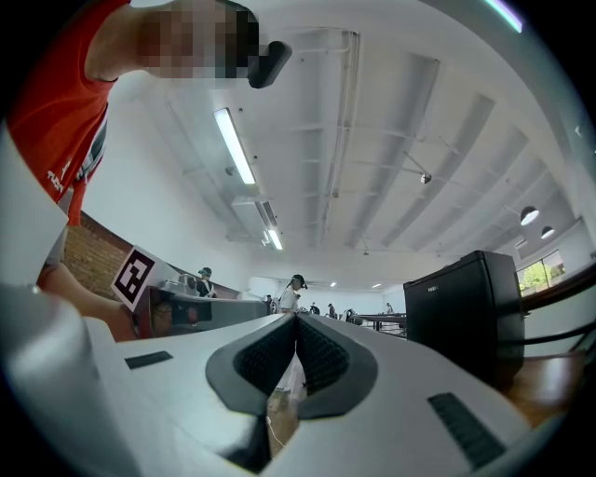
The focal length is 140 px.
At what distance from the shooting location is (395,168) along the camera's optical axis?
1.86 meters

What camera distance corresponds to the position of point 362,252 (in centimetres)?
528.4

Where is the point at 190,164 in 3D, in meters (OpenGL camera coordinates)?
(-2.252, 1.610, -2.306)

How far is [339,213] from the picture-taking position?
3.84 m

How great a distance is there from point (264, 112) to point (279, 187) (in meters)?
1.58

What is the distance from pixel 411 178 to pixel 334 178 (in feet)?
6.05

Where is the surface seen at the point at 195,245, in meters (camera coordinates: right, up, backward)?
(-2.494, -0.101, -2.968)

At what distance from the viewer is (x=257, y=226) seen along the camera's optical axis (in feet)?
11.20

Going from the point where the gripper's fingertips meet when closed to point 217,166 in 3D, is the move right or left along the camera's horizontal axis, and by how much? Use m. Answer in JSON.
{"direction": "left", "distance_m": 1.606}

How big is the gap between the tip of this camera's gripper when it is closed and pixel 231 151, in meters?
2.29

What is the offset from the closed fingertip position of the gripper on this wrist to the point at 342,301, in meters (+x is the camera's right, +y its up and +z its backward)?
(1.782, -2.368, -5.176)

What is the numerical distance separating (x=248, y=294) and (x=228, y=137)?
5.20 metres

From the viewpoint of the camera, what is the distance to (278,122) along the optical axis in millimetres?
1853

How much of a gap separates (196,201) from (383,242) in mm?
6218

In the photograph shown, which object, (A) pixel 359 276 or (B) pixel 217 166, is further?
(A) pixel 359 276

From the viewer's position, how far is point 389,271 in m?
4.97

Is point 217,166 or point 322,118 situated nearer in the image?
point 322,118

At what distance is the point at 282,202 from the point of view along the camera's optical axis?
3.48 metres

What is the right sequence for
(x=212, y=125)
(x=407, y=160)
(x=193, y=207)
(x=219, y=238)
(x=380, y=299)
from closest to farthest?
(x=212, y=125) → (x=407, y=160) → (x=193, y=207) → (x=219, y=238) → (x=380, y=299)

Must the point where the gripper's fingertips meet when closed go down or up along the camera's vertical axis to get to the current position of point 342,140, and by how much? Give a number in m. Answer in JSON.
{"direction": "up", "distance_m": 1.691}

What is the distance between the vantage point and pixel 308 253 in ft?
18.34

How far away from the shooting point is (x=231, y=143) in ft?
5.22

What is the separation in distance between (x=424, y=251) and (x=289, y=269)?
5720 millimetres

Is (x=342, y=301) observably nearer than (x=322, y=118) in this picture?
No

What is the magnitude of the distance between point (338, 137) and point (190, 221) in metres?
3.50

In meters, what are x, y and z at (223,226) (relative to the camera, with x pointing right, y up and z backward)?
(-2.293, 0.441, -3.994)

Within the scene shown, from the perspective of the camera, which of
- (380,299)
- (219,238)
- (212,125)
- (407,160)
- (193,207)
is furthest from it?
(380,299)
